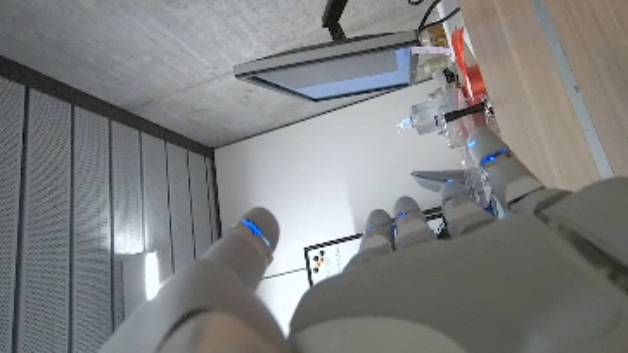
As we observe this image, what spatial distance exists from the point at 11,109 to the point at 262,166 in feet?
4.419

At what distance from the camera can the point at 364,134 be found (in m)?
2.422

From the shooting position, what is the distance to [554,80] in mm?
267

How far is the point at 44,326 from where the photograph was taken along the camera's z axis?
150.6 cm

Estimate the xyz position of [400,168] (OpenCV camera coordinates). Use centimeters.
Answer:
(53.5, -4.9, 231.3)

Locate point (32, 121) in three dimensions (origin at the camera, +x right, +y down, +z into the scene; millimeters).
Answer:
(-1116, -207, 1603)

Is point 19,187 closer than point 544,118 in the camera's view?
No

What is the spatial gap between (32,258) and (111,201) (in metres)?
0.414

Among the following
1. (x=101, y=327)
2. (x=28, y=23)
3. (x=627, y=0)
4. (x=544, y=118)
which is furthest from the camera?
(x=101, y=327)

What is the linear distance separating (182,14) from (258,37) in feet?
1.072

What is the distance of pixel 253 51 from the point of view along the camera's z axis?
1.760 meters

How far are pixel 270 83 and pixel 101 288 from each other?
135.1 cm

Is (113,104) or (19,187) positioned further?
(113,104)

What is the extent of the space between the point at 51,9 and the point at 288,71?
3.542 feet

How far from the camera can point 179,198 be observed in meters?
2.298

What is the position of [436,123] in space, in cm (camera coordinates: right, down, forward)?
(39.0, -15.5, 117.5)

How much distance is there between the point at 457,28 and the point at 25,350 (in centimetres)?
167.4

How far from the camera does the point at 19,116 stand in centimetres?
156.6

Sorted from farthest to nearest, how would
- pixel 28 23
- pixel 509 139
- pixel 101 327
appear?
1. pixel 101 327
2. pixel 28 23
3. pixel 509 139

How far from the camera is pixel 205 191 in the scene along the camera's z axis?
2.535 metres

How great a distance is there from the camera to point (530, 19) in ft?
0.914

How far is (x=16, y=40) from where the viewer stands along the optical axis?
1468mm

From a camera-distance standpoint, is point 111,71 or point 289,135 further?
point 289,135
